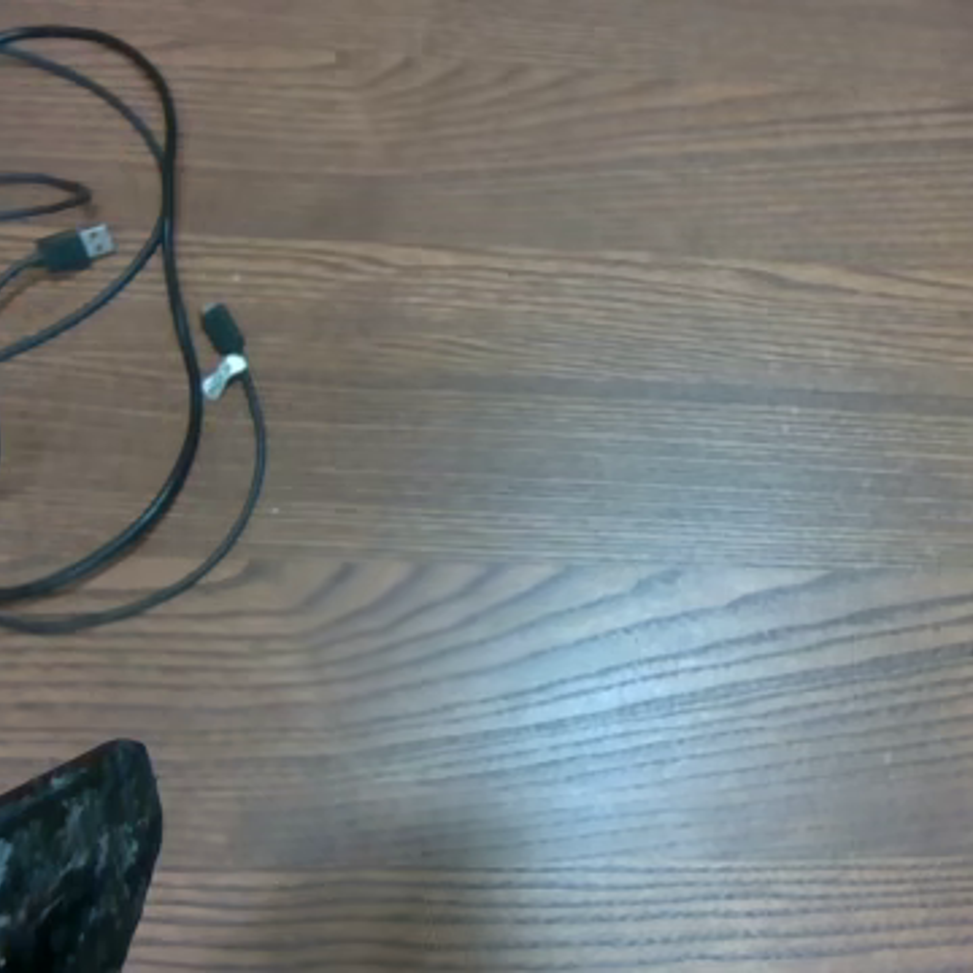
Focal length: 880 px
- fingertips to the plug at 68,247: 16.2 in
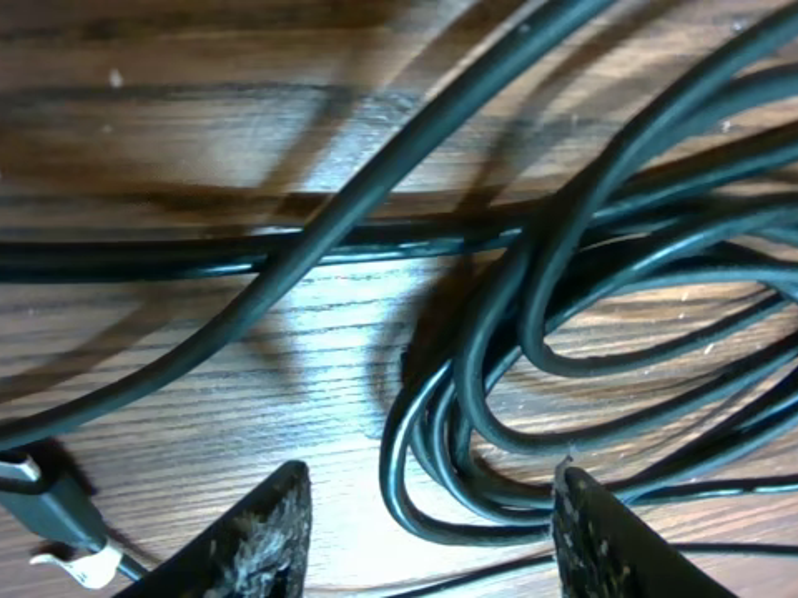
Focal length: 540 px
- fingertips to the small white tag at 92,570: 3.3 in
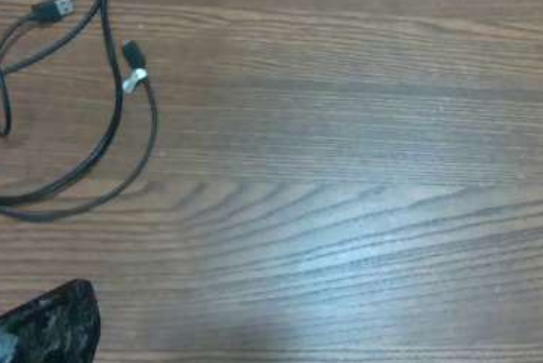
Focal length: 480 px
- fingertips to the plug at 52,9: 16.2 in
